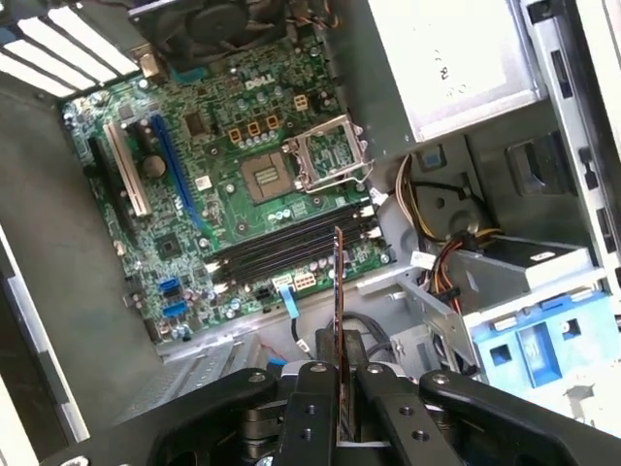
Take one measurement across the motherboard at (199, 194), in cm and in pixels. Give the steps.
Physical size ~ 24.5 cm
Edges: (107, 225), (358, 142)
Apparent size = sqrt((358 - 107)**2 + (225 - 142)**2) = 264 px
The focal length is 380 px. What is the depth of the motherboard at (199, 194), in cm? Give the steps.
Depth = focal length * physical size / apparent size = 380 * 24.5 / 264 = 35.3 cm
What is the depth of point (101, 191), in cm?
35.7
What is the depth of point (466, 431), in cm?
10.0
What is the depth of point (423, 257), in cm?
34.4
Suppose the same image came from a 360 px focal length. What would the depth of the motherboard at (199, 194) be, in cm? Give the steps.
Depth = focal length * physical size / apparent size = 360 * 24.5 / 264 = 33.4 cm
